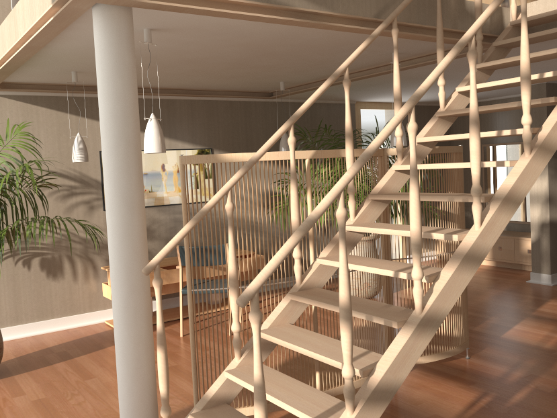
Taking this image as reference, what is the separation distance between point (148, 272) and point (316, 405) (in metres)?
1.01

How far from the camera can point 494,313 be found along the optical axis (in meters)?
5.83

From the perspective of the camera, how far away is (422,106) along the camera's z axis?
8.99 meters

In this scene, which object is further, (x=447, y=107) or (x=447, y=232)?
(x=447, y=107)

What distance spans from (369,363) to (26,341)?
169 inches

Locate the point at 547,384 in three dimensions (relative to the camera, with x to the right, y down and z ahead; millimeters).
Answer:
(1810, 1183, 3965)

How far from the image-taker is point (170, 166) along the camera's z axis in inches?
267

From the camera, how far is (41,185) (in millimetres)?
5498

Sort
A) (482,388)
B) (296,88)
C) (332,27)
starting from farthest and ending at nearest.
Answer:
1. (296,88)
2. (482,388)
3. (332,27)

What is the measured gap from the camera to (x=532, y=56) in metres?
3.77

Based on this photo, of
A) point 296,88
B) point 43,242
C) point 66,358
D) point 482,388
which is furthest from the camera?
point 296,88

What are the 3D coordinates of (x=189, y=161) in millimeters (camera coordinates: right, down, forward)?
(-509, -271, 3421)

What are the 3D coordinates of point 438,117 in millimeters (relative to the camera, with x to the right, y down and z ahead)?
(1077, -613, 3967)

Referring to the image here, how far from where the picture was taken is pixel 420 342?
102 inches

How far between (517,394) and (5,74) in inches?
178

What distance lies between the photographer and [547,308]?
5888mm

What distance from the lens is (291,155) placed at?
335cm

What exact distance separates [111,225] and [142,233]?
16cm

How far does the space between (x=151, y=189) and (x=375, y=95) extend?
3089 millimetres

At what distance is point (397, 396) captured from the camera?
392cm

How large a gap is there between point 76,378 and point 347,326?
3.05 metres

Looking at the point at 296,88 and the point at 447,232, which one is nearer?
the point at 447,232

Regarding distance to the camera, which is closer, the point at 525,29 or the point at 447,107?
the point at 525,29
